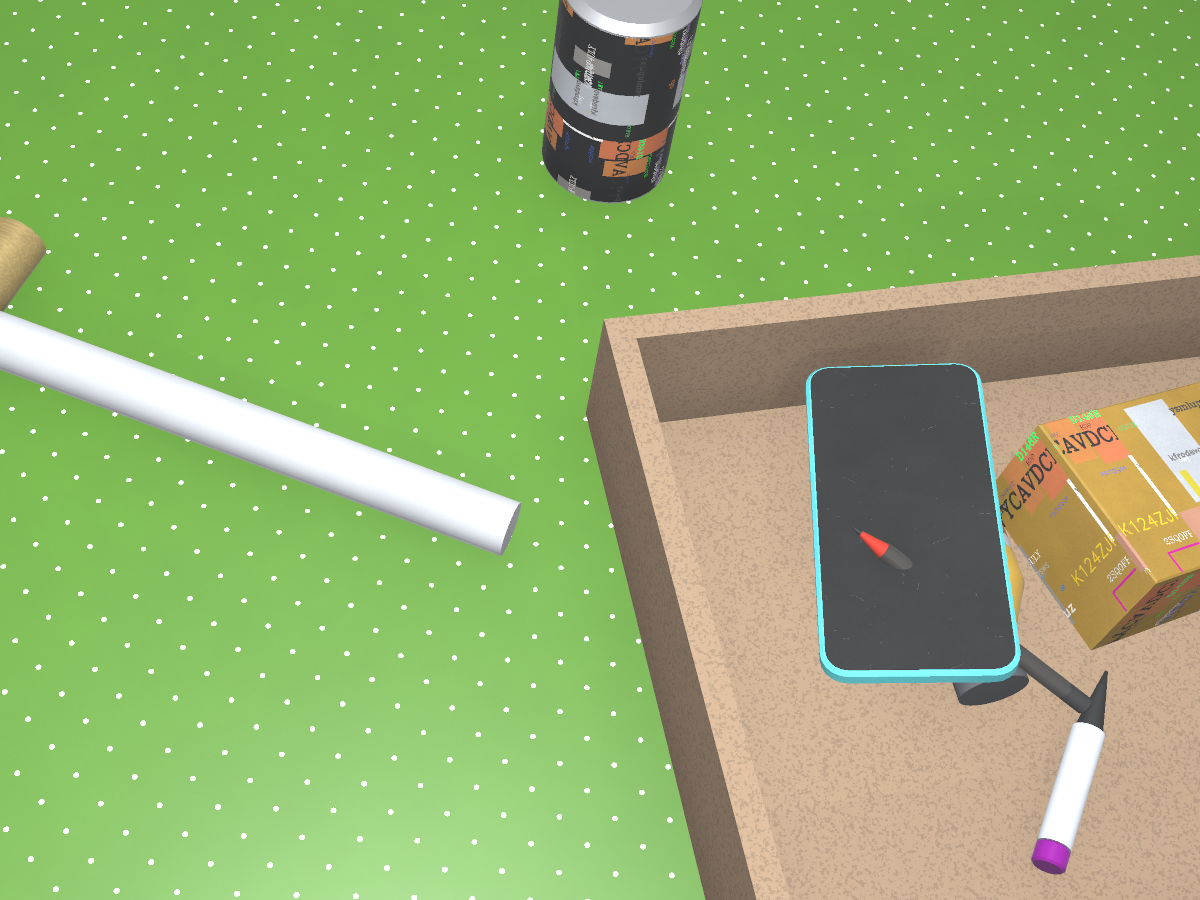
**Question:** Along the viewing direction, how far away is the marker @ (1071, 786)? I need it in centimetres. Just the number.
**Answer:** 63.2

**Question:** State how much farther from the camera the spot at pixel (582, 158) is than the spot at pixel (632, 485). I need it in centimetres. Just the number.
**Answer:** 11.8

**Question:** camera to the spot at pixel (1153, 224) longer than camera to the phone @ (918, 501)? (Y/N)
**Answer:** Y.

